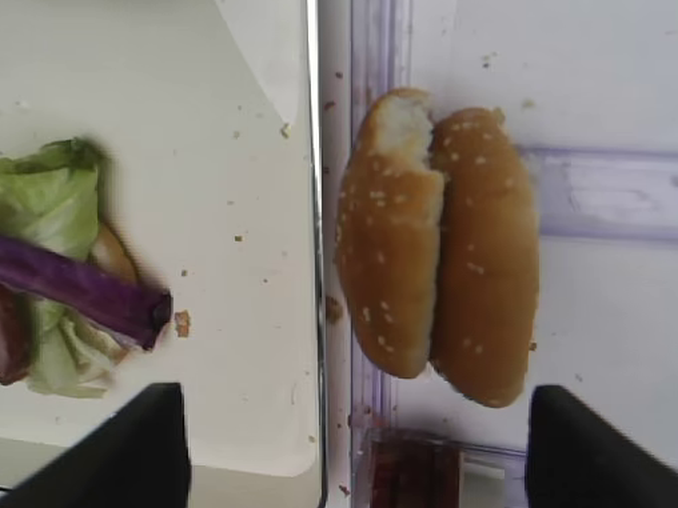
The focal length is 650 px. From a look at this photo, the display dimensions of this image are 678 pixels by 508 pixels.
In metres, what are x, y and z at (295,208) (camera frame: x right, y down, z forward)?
(-0.017, -0.018, 0.255)

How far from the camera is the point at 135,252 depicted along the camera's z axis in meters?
0.278

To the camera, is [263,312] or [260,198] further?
[263,312]

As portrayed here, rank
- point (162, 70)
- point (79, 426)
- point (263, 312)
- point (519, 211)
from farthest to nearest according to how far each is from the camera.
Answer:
point (79, 426)
point (263, 312)
point (162, 70)
point (519, 211)

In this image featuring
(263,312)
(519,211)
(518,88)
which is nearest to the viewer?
(519,211)

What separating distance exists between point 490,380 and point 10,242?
7.22 inches

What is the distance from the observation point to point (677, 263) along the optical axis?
232mm

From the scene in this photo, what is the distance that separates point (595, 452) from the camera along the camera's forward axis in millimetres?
91

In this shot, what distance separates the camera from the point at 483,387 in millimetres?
170

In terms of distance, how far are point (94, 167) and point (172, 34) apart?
59mm

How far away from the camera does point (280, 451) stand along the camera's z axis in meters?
0.306

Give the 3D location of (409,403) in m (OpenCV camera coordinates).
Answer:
(0.030, 0.065, 0.281)

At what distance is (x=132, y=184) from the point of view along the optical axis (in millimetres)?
266

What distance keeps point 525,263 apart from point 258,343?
155 mm

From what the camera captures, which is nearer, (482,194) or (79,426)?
(482,194)

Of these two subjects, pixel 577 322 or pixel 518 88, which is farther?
pixel 577 322

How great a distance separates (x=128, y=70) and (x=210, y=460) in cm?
18.4

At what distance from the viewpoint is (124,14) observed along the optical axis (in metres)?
0.240

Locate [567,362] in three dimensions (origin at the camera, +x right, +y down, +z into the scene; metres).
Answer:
(0.091, 0.043, 0.257)

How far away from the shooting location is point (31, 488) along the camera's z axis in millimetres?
84

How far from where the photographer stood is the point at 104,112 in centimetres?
25.7

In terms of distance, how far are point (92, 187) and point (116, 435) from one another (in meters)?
0.177

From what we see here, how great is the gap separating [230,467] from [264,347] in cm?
7.3
